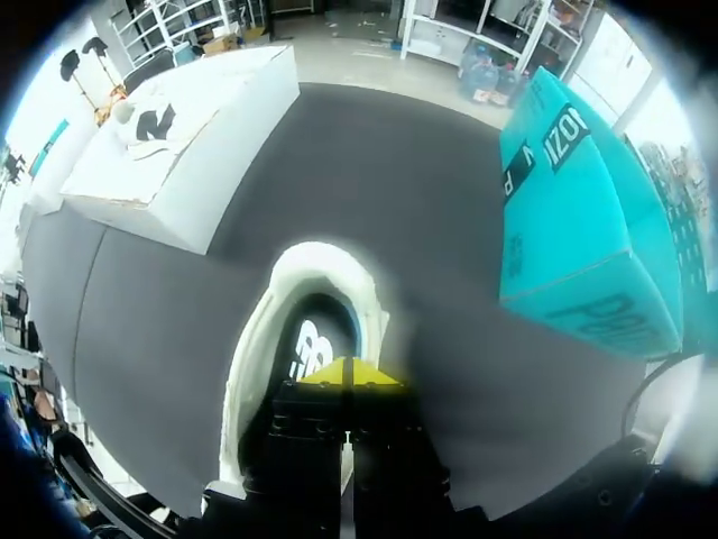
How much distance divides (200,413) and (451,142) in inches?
17.49

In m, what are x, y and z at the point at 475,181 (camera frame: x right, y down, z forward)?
(0.155, -0.112, 0.253)

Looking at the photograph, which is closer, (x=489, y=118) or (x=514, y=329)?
(x=514, y=329)

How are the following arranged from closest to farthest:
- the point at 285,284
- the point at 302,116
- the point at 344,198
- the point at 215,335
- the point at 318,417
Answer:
1. the point at 318,417
2. the point at 285,284
3. the point at 215,335
4. the point at 344,198
5. the point at 302,116

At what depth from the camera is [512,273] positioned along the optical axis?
7.66 inches

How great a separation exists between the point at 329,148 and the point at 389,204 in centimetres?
10.6

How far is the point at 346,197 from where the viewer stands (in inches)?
9.40

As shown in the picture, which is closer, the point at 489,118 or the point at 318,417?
the point at 318,417

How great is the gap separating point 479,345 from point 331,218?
0.633ft

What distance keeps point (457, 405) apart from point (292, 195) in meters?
0.269

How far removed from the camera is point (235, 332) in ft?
0.641

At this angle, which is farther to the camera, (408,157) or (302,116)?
(302,116)

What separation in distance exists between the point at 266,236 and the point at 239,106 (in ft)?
0.478

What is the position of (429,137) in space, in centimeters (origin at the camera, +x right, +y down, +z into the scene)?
(10.5, -18.0, 27.3)

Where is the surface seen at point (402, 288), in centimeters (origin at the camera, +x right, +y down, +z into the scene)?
(4.6, 1.6, 21.3)

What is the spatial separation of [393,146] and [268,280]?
214mm

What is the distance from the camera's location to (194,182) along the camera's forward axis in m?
0.168

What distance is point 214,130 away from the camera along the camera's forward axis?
16.5 centimetres

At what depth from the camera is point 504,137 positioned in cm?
26.2

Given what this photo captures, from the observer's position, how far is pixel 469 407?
0.592ft

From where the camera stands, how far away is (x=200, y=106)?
0.701 feet

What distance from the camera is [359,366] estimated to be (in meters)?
0.101

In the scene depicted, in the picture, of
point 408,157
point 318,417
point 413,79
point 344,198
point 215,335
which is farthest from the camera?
point 413,79
